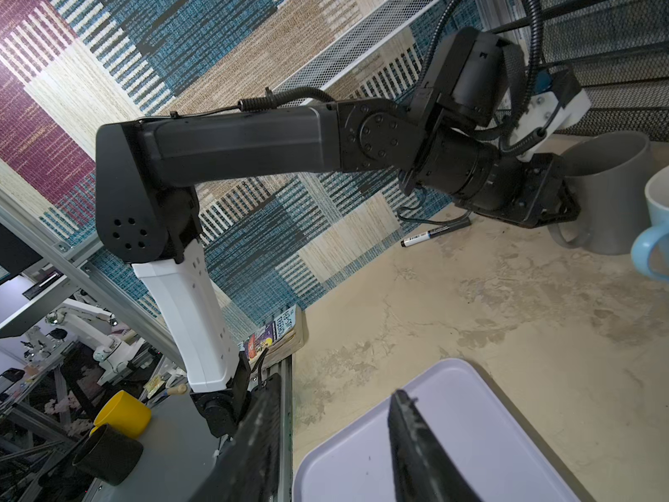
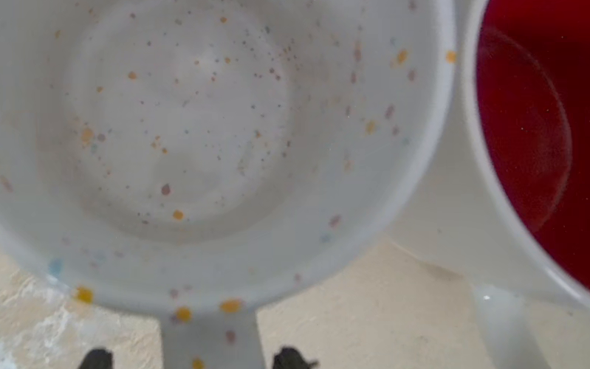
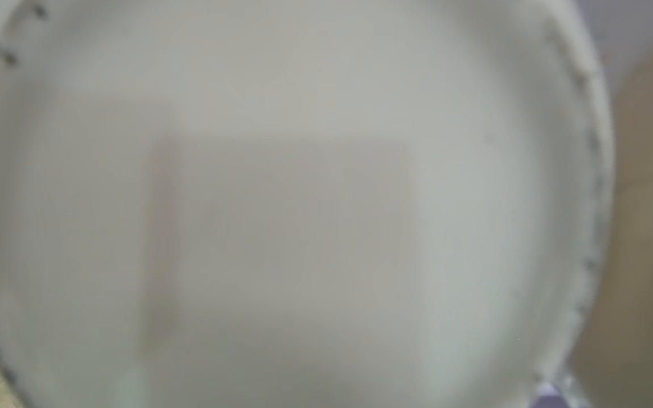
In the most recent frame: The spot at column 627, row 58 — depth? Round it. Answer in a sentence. The camera is separated from the spot at column 627, row 58 by 6 cm.
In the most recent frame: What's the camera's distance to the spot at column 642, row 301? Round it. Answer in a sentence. The spot at column 642, row 301 appears at a camera distance of 6 cm.
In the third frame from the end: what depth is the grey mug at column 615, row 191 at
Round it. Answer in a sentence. The estimated depth of the grey mug at column 615, row 191 from the camera is 30 cm.
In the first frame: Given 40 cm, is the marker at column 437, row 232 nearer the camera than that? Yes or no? No.
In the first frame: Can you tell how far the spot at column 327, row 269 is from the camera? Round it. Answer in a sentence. The distance from the camera to the spot at column 327, row 269 is 75 cm.
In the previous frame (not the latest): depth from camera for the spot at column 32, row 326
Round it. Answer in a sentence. The distance from the camera to the spot at column 32, row 326 is 16 cm.
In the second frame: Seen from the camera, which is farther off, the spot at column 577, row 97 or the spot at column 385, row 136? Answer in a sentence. Ranking the spot at column 577, row 97 and the spot at column 385, row 136 by depth, the farther comes out as the spot at column 577, row 97.
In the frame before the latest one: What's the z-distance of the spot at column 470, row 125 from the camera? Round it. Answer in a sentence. The camera is separated from the spot at column 470, row 125 by 10 cm.
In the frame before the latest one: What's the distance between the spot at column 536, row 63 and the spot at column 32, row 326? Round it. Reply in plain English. Straight-line distance, the spot at column 536, row 63 to the spot at column 32, row 326: 19 cm.
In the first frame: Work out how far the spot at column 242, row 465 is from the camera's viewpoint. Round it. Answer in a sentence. Looking through the camera, the spot at column 242, row 465 is about 6 cm away.
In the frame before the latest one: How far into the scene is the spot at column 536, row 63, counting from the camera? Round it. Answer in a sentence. The distance from the camera to the spot at column 536, row 63 is 18 cm.
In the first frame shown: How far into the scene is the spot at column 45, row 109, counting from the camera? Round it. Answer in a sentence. The range from the camera to the spot at column 45, row 109 is 53 cm.
